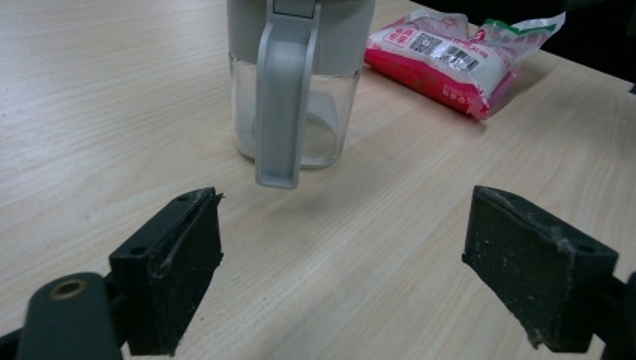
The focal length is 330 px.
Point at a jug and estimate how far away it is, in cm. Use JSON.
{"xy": [297, 38], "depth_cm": 14.0}
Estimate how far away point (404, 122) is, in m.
0.266
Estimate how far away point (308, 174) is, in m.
0.209
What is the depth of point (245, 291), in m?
0.150
